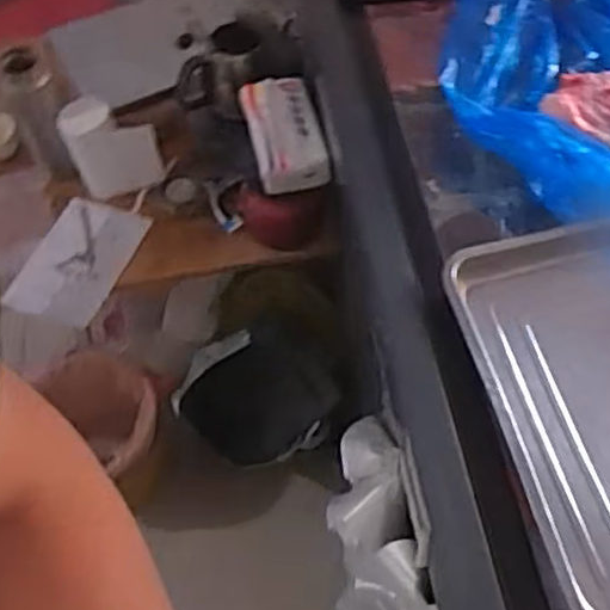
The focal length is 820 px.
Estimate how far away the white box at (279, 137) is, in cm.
116.6
